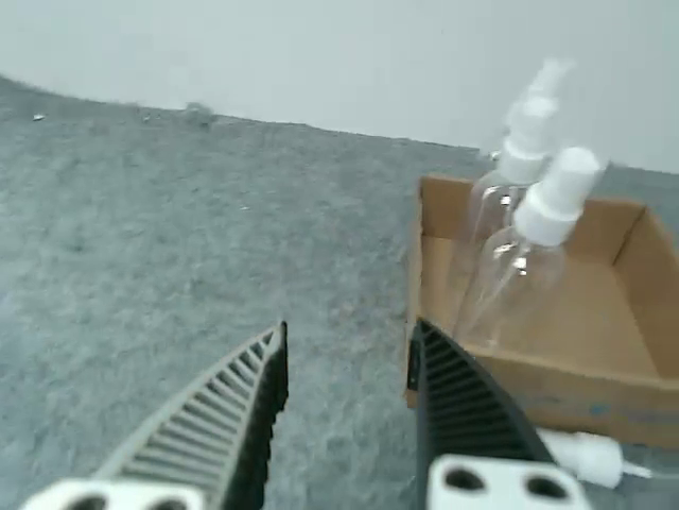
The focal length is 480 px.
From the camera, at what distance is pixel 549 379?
254mm

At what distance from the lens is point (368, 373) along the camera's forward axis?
282mm

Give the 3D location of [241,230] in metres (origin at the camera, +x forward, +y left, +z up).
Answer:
(0.381, 0.077, 0.023)

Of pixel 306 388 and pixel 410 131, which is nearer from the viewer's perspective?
pixel 306 388

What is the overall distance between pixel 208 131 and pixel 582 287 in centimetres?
37.2

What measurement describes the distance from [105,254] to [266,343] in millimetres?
279

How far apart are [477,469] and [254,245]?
0.31 m

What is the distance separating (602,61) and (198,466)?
0.51 m

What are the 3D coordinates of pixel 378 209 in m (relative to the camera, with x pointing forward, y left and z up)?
(0.413, -0.034, 0.043)

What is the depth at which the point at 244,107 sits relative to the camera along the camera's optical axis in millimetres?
537

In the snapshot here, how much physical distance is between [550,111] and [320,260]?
0.600 feet

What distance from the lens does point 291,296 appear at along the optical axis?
327mm

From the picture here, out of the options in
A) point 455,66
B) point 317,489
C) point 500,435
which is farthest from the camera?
point 455,66

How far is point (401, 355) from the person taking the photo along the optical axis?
29.5 cm

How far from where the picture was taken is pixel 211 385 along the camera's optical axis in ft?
0.34

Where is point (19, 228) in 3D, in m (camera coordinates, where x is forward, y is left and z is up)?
(0.369, 0.244, 0.023)

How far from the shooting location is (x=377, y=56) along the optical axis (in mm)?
478

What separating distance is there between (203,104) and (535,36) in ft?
1.14

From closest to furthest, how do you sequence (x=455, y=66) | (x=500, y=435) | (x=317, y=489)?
(x=500, y=435) → (x=317, y=489) → (x=455, y=66)

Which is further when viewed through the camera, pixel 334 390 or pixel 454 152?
pixel 454 152

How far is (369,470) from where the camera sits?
0.798ft

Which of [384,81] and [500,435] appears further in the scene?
[384,81]

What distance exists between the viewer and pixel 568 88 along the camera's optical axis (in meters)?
0.47
